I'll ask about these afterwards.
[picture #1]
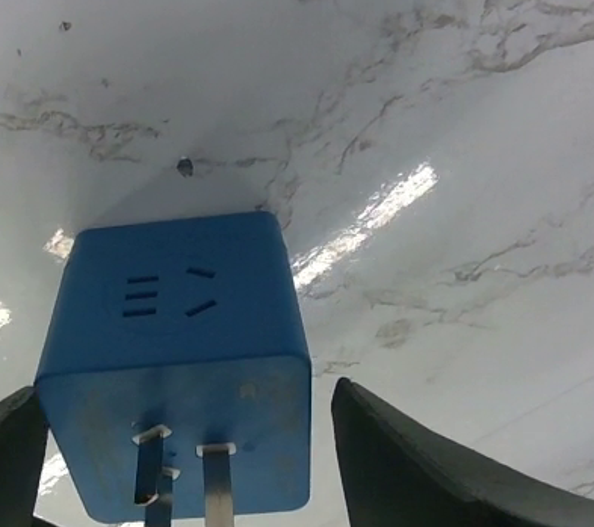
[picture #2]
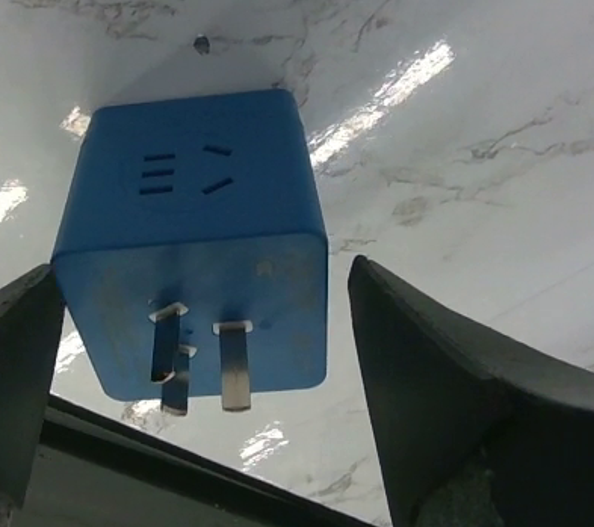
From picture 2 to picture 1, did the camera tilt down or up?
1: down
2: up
2
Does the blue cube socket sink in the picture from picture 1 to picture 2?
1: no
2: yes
1
